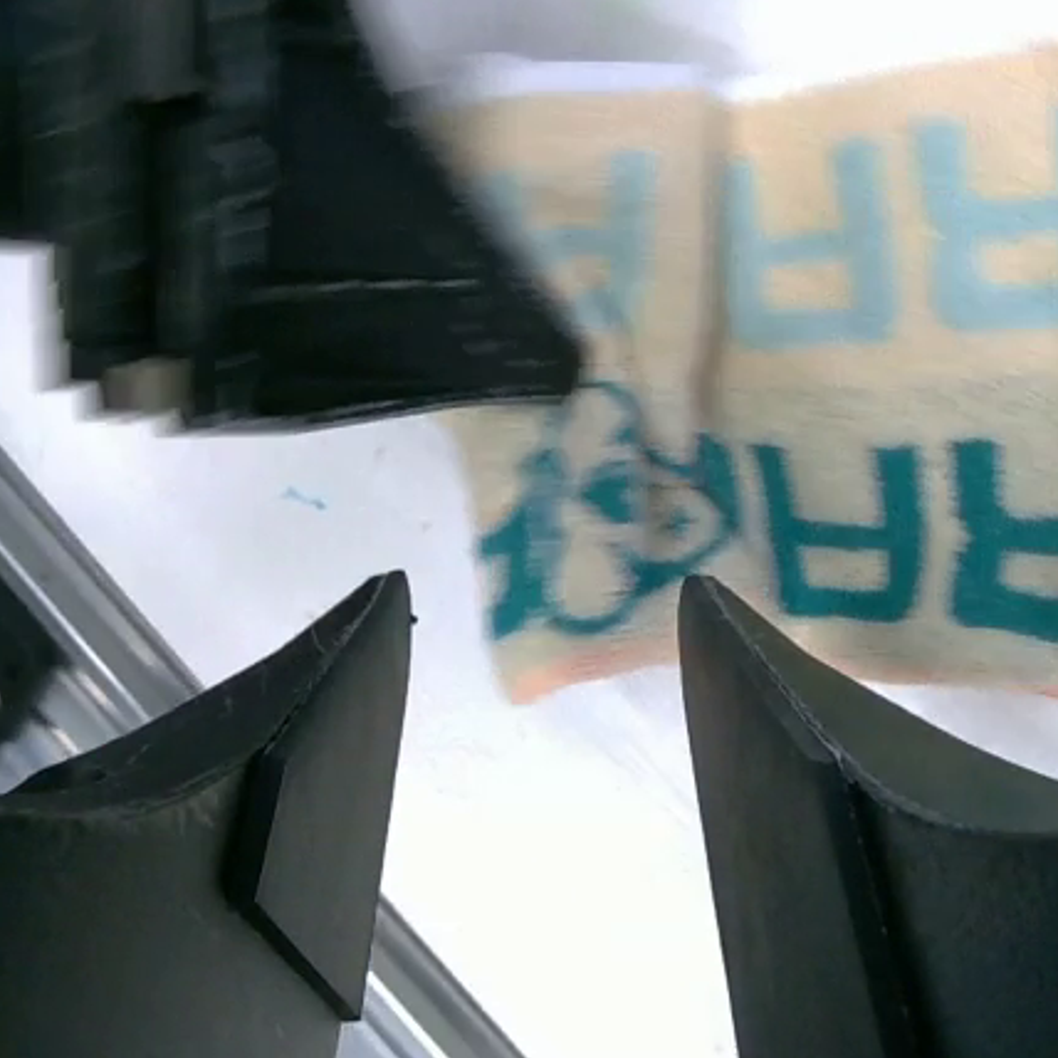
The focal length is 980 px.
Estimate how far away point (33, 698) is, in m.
0.361
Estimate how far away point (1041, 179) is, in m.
0.187
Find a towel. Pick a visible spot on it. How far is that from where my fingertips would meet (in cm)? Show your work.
Where the fingertips would meet: at (542, 600), depth ~ 14.9 cm
Towel: at (930, 381), depth ~ 19.8 cm
Ahead = object depth - fingertip depth = 19.8 - 14.9 = 4.9 cm
Right of the fingertips ~ 7.9 cm
Down from the fingertips ~ -3.9 cm
Distance = sqrt(ahead**2 + right**2 + down**2) = sqrt(4.9**2 + 7.9**2 + (-3.9)**2) = 10.1 cm
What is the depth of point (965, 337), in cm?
19.5
